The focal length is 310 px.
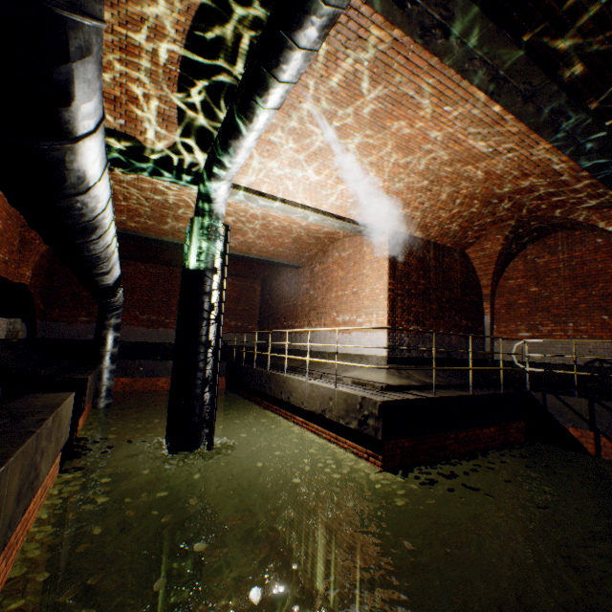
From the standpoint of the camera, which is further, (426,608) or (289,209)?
(289,209)

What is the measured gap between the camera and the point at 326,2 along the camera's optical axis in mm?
2803

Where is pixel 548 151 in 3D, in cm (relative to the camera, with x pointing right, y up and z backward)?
(428, 273, -540)

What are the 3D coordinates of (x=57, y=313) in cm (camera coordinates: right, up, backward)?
(-1049, -30, -1294)

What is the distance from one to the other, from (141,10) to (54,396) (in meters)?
5.16

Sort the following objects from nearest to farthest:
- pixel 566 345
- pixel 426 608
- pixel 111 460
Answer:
pixel 426 608 < pixel 566 345 < pixel 111 460

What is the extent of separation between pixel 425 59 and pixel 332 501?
7.70 meters

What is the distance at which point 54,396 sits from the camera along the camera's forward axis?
442 centimetres

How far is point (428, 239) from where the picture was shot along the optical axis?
991cm

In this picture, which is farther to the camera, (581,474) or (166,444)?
(581,474)

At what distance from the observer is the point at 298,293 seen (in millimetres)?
13516

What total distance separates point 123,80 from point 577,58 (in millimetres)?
6115

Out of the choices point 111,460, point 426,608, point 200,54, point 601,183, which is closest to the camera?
point 200,54

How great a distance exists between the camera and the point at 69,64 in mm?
1222

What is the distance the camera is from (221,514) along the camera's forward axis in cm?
1004

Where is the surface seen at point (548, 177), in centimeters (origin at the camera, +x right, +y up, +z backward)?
(504, 267, -636)

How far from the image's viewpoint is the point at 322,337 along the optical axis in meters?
11.5

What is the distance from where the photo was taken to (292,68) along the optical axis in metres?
3.51

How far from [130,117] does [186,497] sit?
684 cm

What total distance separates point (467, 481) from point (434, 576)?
1823 mm

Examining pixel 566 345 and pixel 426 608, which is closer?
pixel 426 608

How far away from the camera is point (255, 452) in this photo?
1020cm

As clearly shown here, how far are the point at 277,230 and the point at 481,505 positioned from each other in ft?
30.5
